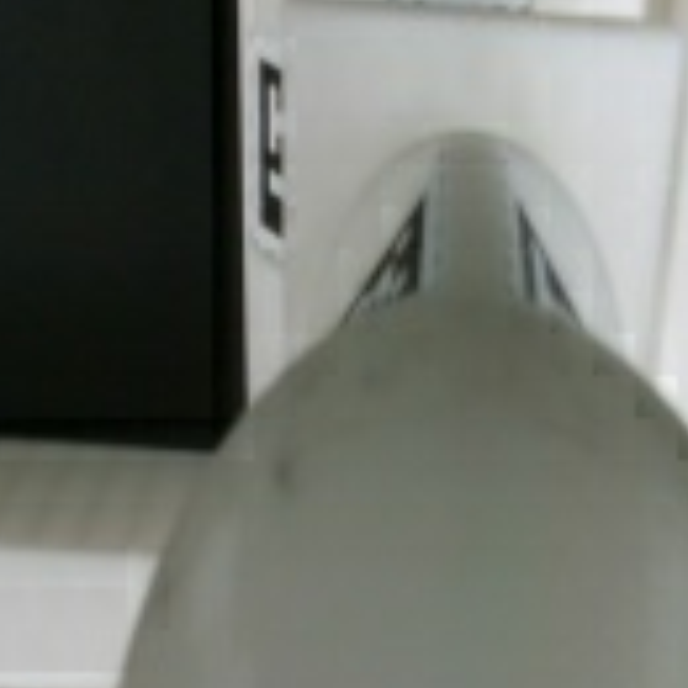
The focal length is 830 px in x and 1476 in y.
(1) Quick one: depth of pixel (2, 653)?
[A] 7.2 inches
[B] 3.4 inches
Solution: A
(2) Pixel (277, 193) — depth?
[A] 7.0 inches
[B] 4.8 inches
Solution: A
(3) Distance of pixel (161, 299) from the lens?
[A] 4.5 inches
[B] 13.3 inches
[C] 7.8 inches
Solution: C
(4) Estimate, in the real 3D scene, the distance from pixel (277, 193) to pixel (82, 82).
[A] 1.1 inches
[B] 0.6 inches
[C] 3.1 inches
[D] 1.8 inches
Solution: D
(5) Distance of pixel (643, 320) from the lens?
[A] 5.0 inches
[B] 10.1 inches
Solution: A
